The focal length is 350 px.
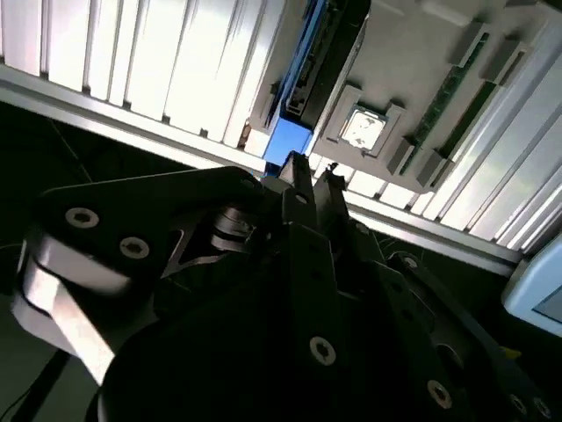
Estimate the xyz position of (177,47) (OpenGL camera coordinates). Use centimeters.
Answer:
(-9.2, 14.6, -31.3)

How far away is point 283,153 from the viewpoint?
19.5cm

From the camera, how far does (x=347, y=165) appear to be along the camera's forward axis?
36.0cm

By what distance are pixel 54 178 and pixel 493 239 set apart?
4.589ft

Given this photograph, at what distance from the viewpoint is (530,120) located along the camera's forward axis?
34.0 centimetres

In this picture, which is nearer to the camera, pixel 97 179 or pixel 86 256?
pixel 86 256

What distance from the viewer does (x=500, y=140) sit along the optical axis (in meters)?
0.350

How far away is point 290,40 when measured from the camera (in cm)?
30.4

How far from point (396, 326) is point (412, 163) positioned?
279mm

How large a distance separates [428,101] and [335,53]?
0.625ft

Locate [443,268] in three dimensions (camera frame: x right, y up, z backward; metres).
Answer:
(0.698, -0.252, -1.469)

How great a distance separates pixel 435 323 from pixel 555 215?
1.296 feet

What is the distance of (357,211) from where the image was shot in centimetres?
39.5

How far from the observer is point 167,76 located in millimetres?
326

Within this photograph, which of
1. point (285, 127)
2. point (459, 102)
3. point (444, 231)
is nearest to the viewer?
point (285, 127)

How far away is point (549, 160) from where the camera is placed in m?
0.360

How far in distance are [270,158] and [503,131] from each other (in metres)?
0.278

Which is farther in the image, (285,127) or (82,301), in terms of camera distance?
(285,127)

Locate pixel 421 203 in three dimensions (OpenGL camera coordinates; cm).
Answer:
(15.8, 0.6, -38.7)

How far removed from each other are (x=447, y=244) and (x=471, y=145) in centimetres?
12.4

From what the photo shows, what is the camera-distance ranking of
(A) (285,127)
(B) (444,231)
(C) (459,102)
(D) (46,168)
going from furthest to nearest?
(D) (46,168), (B) (444,231), (C) (459,102), (A) (285,127)

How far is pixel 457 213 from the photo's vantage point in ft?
1.288

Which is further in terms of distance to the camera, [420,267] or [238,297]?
[420,267]
